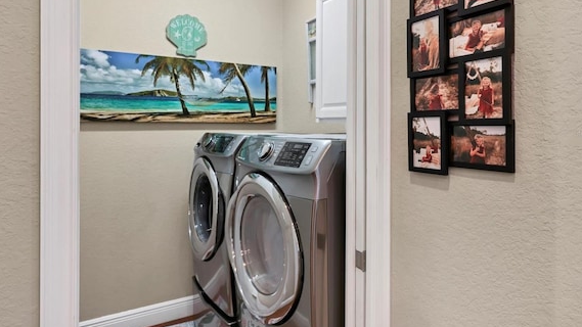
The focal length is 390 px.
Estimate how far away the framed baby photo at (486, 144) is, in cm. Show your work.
Edges: (450, 147), (515, 147)
True size ≈ 14.9 cm
Size in pixels = 515 - 450 = 65 px
Depth = focal length · true size / size in pixels = 390 · 14.9 / 65 = 89.4 cm
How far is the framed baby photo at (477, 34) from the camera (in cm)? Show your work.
Edges: (448, 36), (513, 27)
True size ≈ 15.3 cm
Size in pixels = √((513 - 448)² + (36 - 27)²) = 66 px
Depth = focal length · true size / size in pixels = 390 · 15.3 / 66 = 90.4 cm
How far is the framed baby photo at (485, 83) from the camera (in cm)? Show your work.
Edges: (488, 57), (488, 119)
True size ≈ 14.1 cm
Size in pixels = 119 - 57 = 62 px
Depth = focal length · true size / size in pixels = 390 · 14.1 / 62 = 88.7 cm
